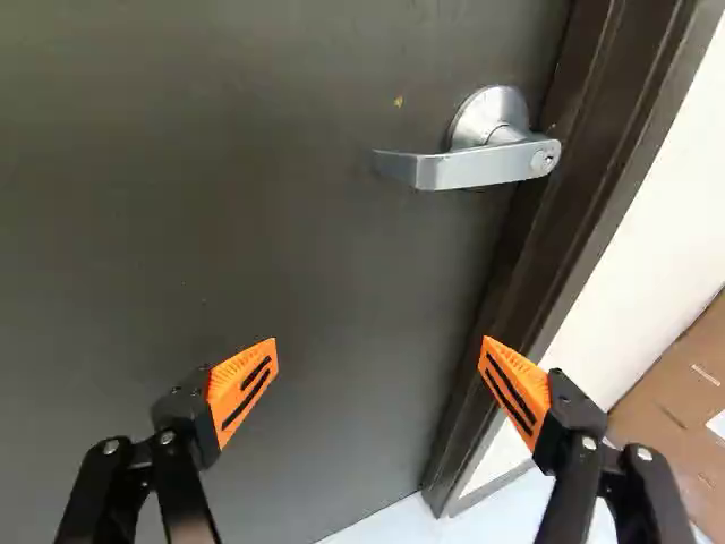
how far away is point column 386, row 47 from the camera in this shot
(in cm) 19.0
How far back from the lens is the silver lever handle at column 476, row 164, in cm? 18.7
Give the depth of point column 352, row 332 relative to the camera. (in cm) 33.4
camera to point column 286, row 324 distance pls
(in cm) 28.9
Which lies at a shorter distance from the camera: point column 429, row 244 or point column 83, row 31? point column 83, row 31
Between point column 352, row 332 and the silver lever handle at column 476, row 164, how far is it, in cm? 22.7
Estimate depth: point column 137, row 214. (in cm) 19.1
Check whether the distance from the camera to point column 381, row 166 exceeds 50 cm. no
